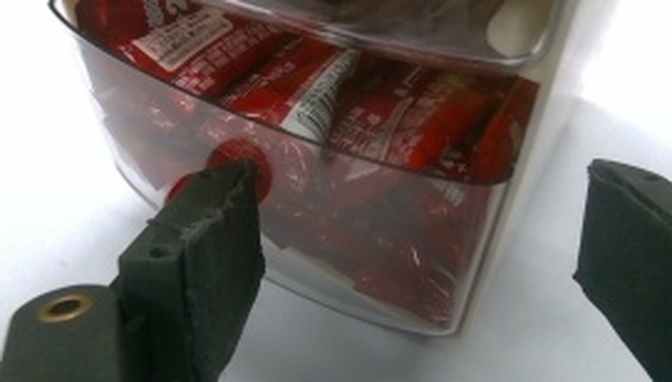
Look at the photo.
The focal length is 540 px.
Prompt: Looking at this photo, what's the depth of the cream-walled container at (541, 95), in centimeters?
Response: Roughly 8.1 cm.

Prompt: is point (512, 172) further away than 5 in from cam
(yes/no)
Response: No.

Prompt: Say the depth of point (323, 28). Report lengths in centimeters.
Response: Roughly 8.5 cm.

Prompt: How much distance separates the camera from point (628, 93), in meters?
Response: Roughly 0.242 m.

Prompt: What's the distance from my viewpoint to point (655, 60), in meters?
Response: Roughly 0.259 m.

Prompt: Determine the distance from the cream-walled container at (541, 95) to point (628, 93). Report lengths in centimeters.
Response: Roughly 19.5 cm.

